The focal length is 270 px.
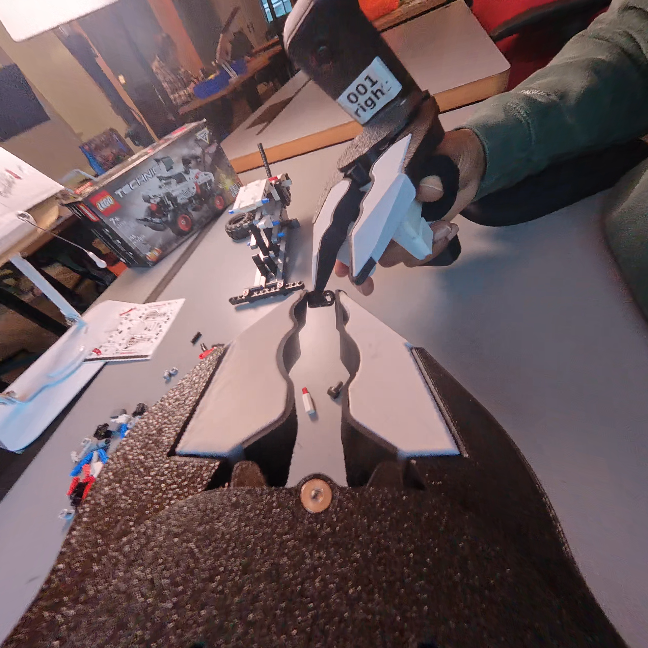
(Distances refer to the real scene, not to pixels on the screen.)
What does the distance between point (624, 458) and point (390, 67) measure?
27.8 centimetres

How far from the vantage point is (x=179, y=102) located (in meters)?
2.68

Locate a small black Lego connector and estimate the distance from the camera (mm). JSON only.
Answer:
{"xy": [320, 300], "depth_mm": 155}

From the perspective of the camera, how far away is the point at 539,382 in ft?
0.61

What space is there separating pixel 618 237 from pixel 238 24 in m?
5.21

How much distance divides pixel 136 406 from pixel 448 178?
36.6cm

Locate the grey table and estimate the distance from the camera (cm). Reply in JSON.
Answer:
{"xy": [508, 349], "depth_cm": 20.6}

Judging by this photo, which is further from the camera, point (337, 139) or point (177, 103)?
point (177, 103)

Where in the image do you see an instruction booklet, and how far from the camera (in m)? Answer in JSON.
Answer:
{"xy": [137, 329], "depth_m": 0.394}

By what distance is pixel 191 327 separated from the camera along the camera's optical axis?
360 mm

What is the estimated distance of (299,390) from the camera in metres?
0.24

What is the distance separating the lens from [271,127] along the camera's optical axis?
77.6cm

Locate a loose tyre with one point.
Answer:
[240, 225]

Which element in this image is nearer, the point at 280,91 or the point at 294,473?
the point at 294,473

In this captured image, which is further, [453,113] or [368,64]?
[453,113]

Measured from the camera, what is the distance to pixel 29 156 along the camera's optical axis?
284.5 centimetres

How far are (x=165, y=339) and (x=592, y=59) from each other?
1.732ft

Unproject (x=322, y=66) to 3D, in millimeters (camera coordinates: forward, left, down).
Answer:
(183, 1, -173)

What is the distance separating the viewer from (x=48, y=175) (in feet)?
6.53

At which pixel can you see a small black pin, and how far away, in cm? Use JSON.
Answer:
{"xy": [335, 388], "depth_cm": 22.6}

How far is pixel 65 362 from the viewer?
38.7cm

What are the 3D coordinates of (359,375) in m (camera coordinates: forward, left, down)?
(0.085, -0.011, 0.016)
